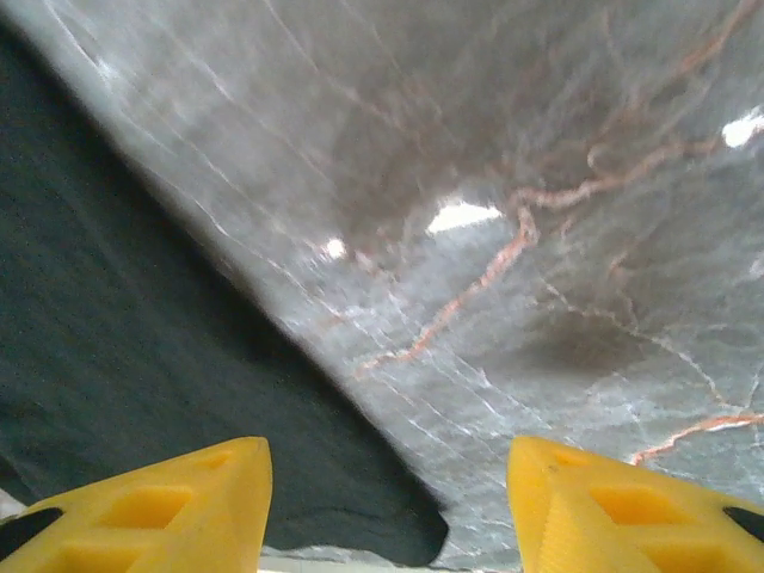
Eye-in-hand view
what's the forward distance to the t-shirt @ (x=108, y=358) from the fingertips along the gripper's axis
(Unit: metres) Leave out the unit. 0.048
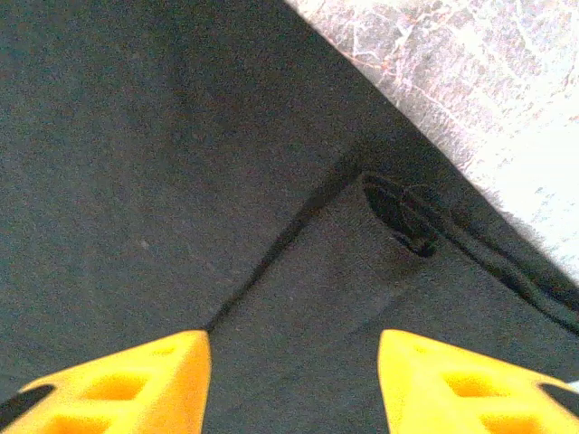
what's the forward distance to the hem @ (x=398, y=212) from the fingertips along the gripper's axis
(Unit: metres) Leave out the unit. 0.038
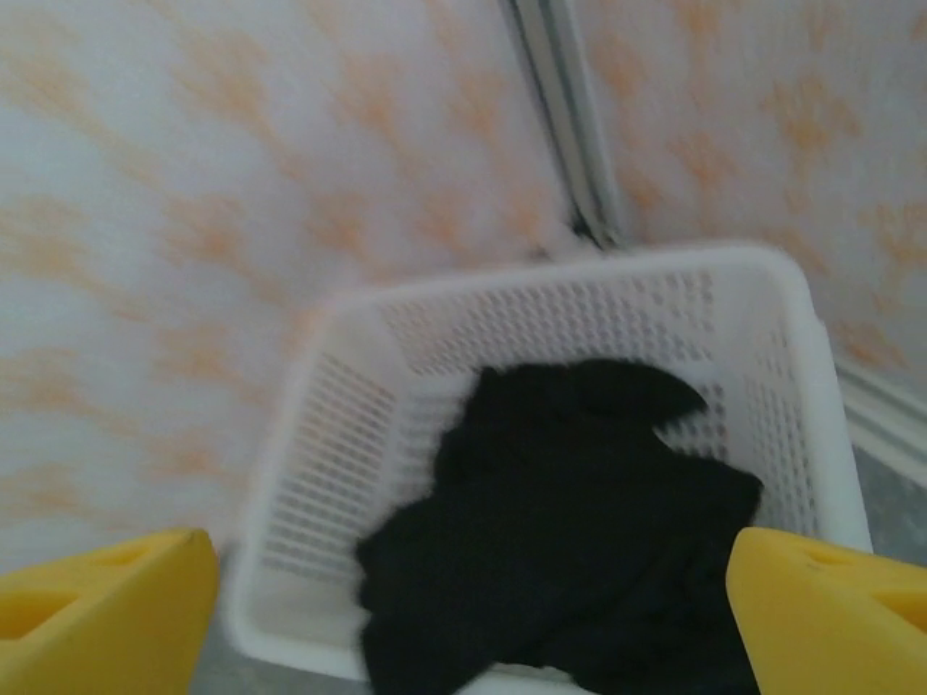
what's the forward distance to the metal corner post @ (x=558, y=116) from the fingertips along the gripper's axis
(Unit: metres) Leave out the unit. 0.420
